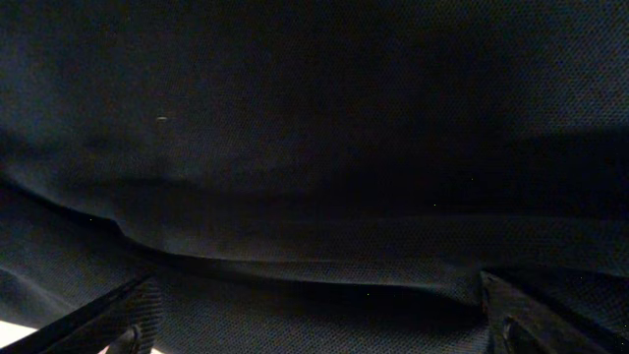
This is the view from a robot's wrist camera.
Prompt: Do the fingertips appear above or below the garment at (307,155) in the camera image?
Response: below

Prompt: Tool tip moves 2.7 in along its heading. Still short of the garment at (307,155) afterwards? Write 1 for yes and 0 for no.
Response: 0

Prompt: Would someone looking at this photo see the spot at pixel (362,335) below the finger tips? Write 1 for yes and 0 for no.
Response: 1

